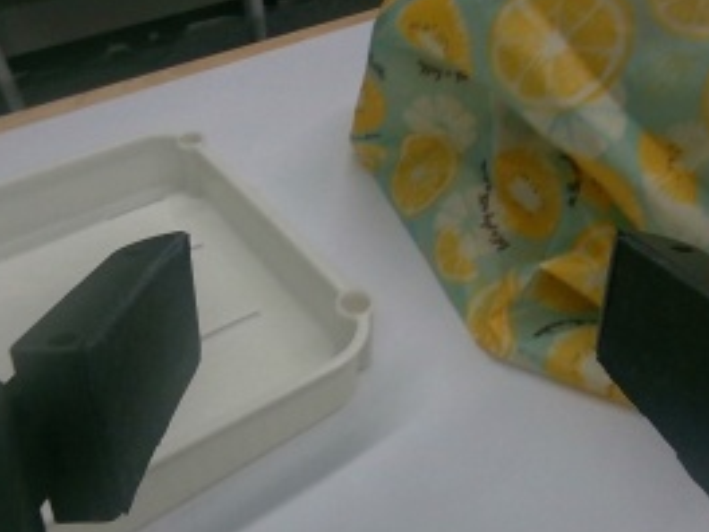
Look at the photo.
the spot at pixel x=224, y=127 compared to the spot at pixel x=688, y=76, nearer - The spot at pixel x=688, y=76.
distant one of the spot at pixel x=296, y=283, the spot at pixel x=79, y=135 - The spot at pixel x=79, y=135.
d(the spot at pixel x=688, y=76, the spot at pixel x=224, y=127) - 313 millimeters.
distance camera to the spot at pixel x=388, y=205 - 354 millimeters.
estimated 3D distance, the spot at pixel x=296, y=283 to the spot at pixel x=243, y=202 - 56 millimeters.
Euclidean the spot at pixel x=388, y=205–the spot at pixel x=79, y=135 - 233 millimeters.
